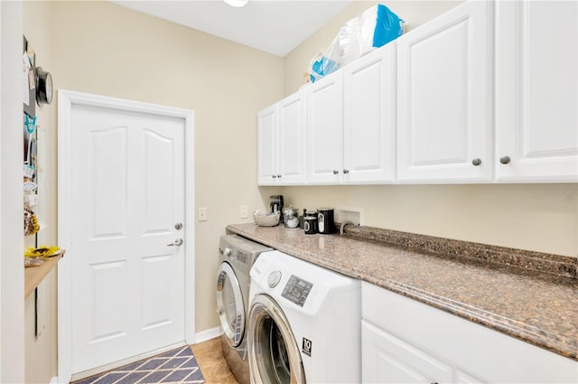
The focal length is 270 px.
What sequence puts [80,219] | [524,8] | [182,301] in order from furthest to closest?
1. [182,301]
2. [80,219]
3. [524,8]

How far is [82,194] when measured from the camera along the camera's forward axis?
192 cm

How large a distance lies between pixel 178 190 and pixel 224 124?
0.73m

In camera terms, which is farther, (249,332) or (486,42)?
(249,332)

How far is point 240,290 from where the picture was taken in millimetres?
1718

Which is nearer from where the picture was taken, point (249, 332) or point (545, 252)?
point (545, 252)

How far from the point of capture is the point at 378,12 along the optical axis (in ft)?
4.94

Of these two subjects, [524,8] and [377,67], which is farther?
[377,67]

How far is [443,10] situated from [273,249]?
1666 mm

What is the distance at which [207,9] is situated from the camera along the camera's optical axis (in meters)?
2.06

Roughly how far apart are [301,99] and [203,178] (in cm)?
107

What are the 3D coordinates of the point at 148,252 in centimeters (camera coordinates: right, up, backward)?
(-113, -49, -214)

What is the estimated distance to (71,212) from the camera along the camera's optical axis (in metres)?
1.87

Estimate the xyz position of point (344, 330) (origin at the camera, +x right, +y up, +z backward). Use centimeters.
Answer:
(23, -57, -111)

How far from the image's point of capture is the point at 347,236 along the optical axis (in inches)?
77.4

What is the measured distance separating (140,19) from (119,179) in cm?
126

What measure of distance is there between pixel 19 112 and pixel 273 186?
7.79ft

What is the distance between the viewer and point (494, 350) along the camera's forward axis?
0.73 meters

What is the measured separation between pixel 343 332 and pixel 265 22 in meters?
2.33

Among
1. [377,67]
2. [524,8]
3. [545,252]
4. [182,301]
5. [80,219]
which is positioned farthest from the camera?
[182,301]

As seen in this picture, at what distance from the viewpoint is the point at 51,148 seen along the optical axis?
1765 mm

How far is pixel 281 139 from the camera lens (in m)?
2.29

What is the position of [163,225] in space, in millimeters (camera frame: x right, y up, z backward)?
(-1043, -277, -2207)
